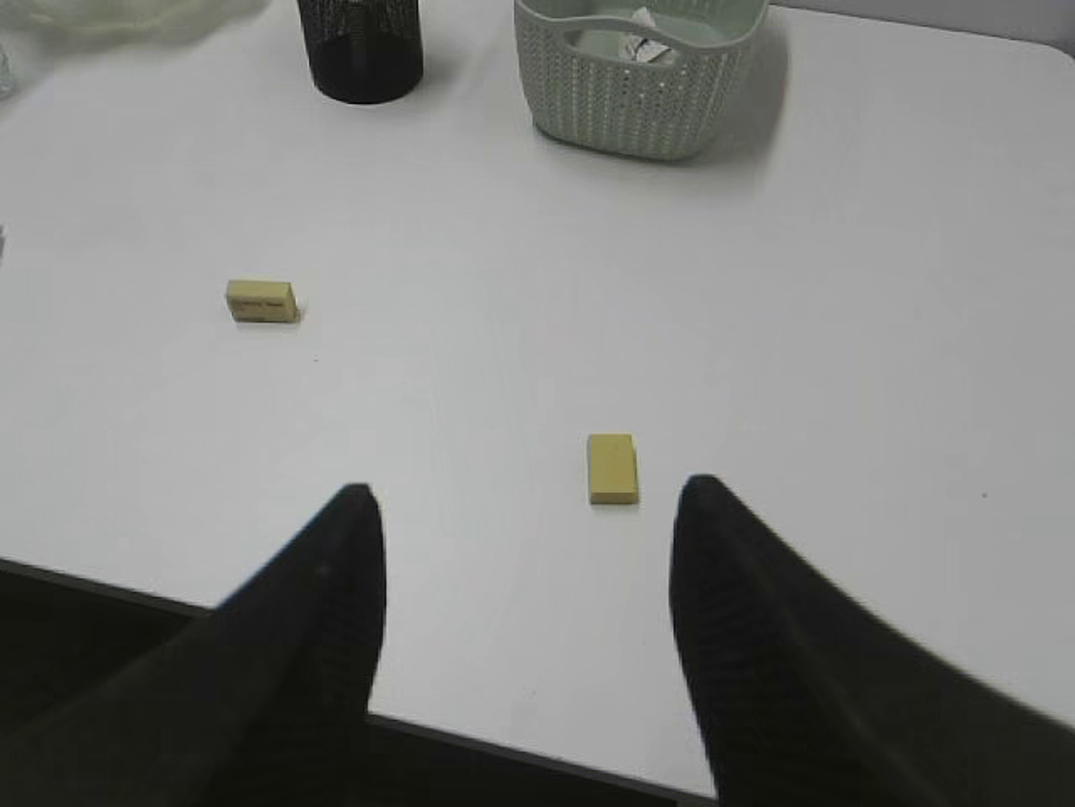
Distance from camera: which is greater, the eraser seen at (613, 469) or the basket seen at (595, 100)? The basket, it's more distant.
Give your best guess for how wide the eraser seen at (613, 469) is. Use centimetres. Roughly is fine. roughly 2 cm
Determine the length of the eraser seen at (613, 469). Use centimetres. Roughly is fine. 3 cm or so.
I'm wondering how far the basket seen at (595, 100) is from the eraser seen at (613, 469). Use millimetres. They're about 240 mm apart.
